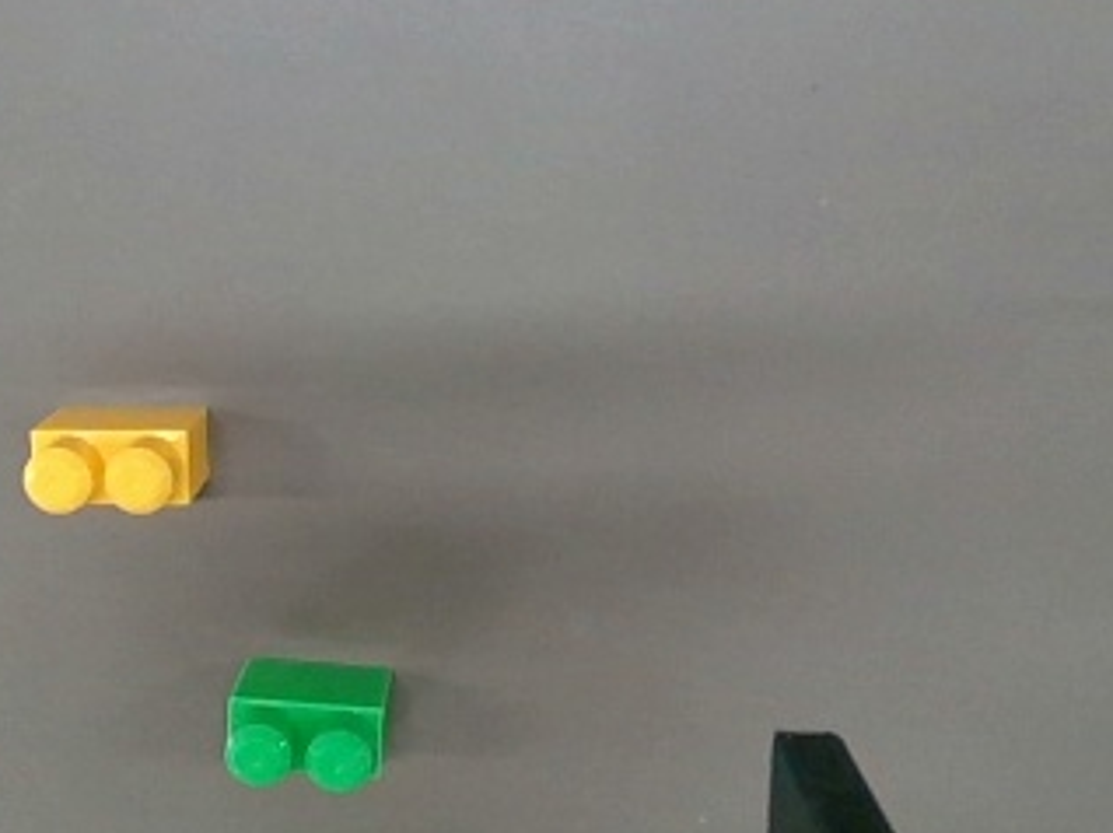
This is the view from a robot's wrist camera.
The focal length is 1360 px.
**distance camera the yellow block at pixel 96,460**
It's roughly 20.5 inches from the lens.

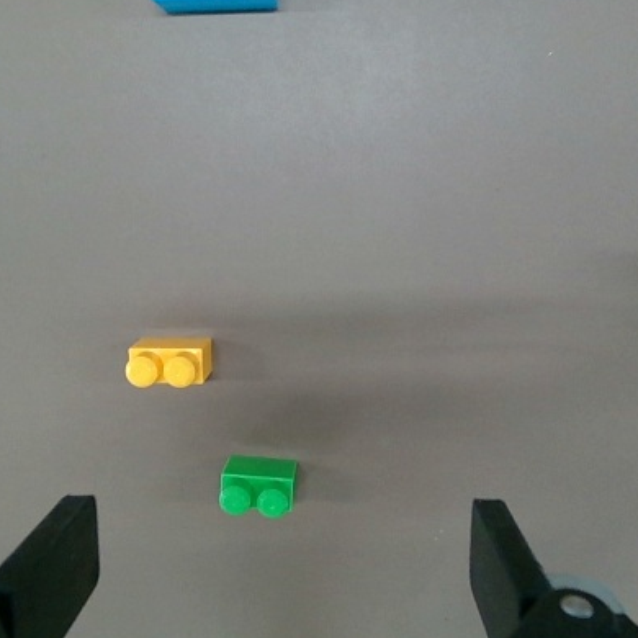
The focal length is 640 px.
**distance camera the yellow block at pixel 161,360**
It's roughly 20.7 inches from the lens.

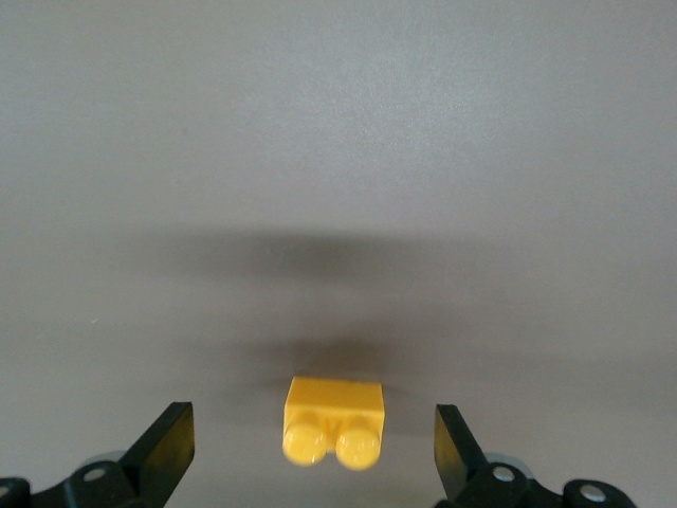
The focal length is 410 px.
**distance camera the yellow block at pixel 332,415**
It's roughly 9.8 inches from the lens.

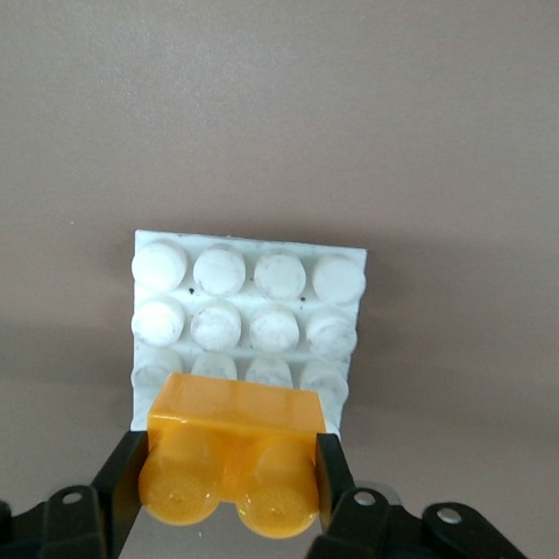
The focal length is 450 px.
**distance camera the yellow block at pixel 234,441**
It's roughly 5.8 inches from the lens.

